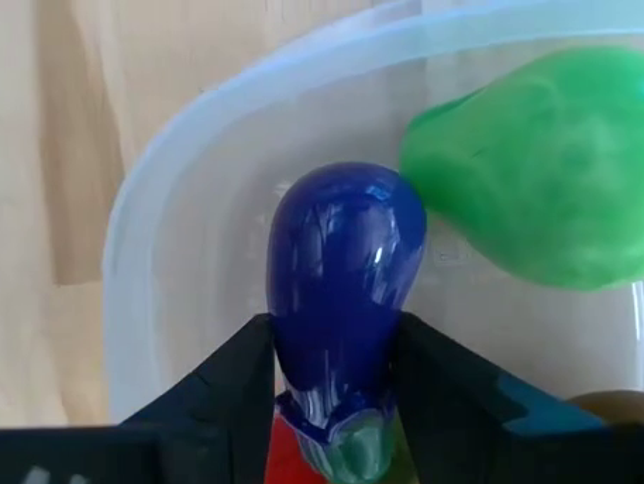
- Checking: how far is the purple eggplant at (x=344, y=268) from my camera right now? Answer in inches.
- That's 3.5 in.
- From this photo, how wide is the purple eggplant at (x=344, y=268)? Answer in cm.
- Best guess: 2.5 cm.
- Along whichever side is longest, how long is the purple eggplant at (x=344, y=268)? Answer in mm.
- Approximately 66 mm.
